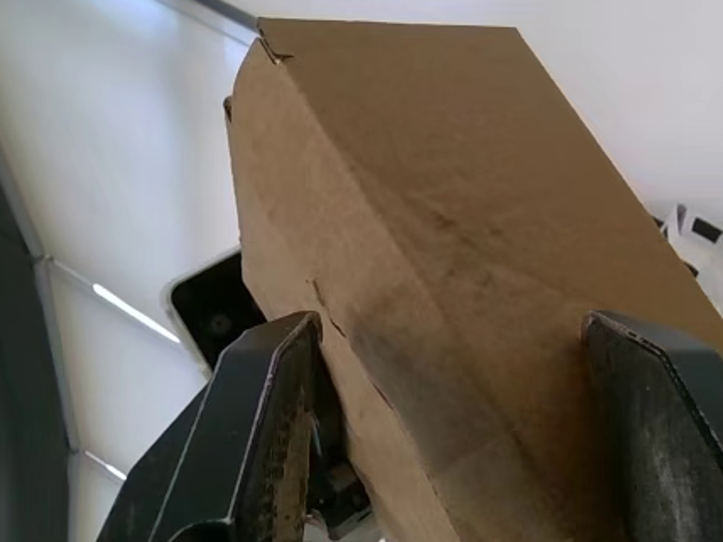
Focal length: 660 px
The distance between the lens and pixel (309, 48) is 12.0 cm.
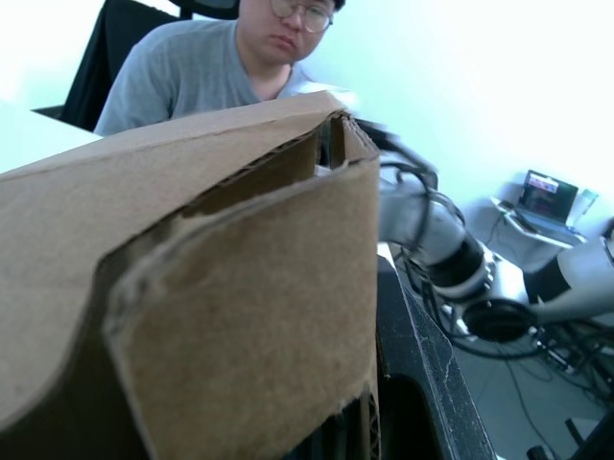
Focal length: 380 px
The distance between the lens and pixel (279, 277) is 5.4 cm.
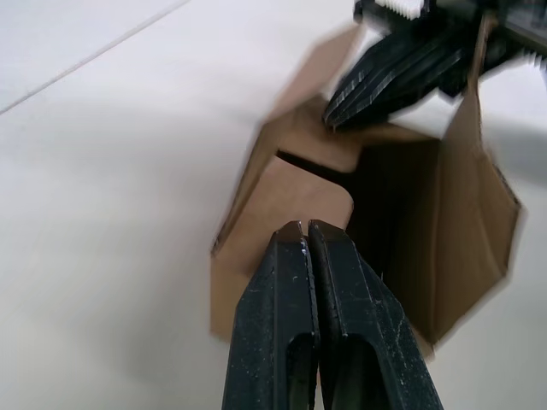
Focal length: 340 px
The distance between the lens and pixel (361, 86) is 13.6 cm.
